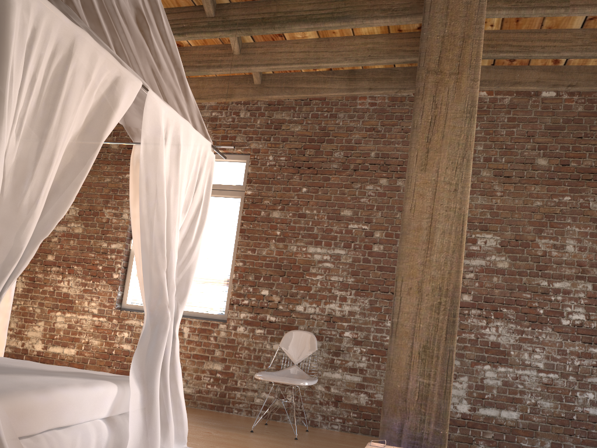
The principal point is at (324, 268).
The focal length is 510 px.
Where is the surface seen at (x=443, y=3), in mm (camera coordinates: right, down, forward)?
(555, -1246, 2417)

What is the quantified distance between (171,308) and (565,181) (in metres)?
3.65

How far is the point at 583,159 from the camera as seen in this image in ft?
15.4

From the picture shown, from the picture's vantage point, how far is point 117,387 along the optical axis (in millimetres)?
2974

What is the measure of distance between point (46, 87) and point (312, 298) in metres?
3.31

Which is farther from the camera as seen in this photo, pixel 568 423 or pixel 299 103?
pixel 299 103

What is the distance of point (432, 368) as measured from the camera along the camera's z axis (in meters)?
2.20

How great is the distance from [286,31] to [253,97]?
1323 millimetres

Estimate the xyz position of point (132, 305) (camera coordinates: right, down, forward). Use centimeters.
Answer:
(-208, 40, 556)

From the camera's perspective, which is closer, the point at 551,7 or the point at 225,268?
the point at 551,7

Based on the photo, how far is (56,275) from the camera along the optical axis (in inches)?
226

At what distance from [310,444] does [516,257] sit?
2.47 m

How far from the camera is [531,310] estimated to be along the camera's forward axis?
4616 mm

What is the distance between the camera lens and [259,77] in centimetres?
531

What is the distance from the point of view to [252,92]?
17.9ft

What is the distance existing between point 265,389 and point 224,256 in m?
1.45

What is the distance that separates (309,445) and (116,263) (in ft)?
9.80

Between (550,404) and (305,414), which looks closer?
(550,404)

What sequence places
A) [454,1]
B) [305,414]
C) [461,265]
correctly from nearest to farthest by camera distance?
[461,265] < [454,1] < [305,414]

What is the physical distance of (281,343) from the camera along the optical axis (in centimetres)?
488

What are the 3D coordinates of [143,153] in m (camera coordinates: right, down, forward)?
(-0.99, -0.63, 2.82)

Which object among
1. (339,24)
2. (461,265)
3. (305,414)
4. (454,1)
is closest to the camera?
(461,265)

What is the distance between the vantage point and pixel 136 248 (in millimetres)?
3442
